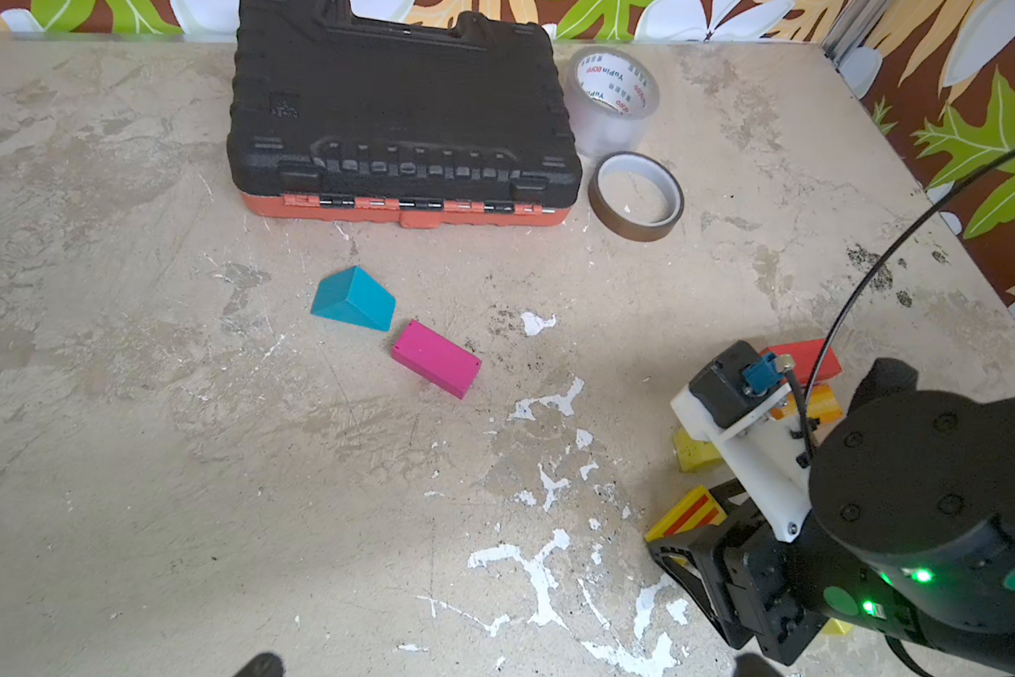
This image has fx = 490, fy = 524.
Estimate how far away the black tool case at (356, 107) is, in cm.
37.2
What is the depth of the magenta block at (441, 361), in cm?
35.0
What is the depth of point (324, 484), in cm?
31.8
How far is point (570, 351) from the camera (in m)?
0.397
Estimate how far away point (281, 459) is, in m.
0.319
